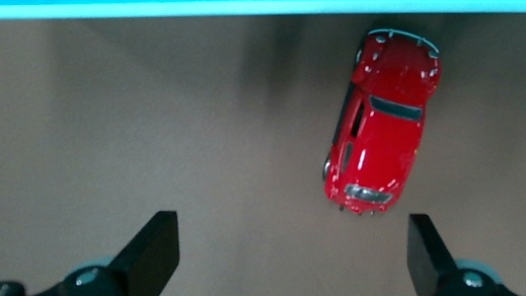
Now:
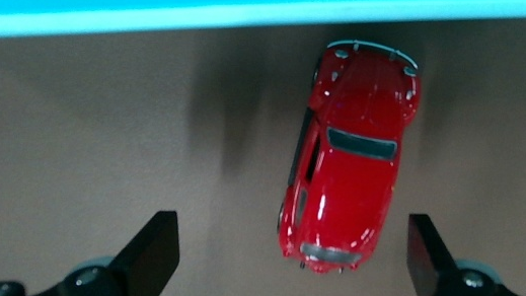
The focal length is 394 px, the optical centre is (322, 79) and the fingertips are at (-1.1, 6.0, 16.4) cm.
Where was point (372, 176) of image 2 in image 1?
[403, 133]
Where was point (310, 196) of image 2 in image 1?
[354, 148]
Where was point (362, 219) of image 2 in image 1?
[393, 167]
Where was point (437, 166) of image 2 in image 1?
[451, 133]
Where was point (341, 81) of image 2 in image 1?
[380, 60]
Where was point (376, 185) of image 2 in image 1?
[406, 140]
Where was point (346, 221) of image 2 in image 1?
[381, 169]
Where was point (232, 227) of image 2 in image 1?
[282, 174]
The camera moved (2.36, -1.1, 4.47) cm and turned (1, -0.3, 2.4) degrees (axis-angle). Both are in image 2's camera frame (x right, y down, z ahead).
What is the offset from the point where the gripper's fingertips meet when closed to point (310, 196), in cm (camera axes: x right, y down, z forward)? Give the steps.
Same point in image 1: (354, 148)
Lens distortion: small
Corrected for the turn = (354, 148) rotated by (-1, 0.3, -2.4) degrees = (359, 154)
Shift in x = 359 − 310 = 49 px
Pixels from centre = 359 − 322 = 37 px
Depth = (focal length × move right − pixels from centre × move ahead) / shift = (394 × 2.36 − 37 × 4.47) / 49 = (929.84 − 165.39) / 49 = 764.45 / 49 = 15.6 cm
Right of the camera = (x − centre x) × depth / focal length = (310 − 322) × 15.6 / 394 = -0.5 cm
Down from the camera = (y − centre y) × depth / focal length = (196 − 79) × 15.6 / 394 = 4.6 cm
Offset = (right, down, depth) − fingertips = (-0.5, 4.6, 15.6) − (-1.1, 6.0, 16.4) = (0.6, -1.4, -0.8) cm
Between the fingers? maybe
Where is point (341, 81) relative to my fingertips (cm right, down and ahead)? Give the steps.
Same point in image 1: (380, 60)
Lens distortion: small
Corrected for the turn = (380, 60) rotated by (-1, 0.3, -2.4) degrees = (381, 64)
Shift in x = 381 − 341 = 40 px
Pixels from centre = 381 − 322 = 59 px
Depth = (focal length × move right − pixels from centre × move ahead) / shift = (394 × 2.36 − 59 × 4.47) / 40 = (929.84 − 263.73) / 40 = 666.11 / 40 = 16.7 cm
Right of the camera = (x − centre x) × depth / focal length = (341 − 322) × 16.7 / 394 = 0.8 cm
Down from the camera = (y − centre y) × depth / focal length = (81 − 79) × 16.7 / 394 = 0.1 cm
Offset = (right, down, depth) − fingertips = (0.8, 0.1, 16.7) − (-1.1, 6.0, 16.4) = (1.9, -5.9, 0.3) cm
Between the fingers? no
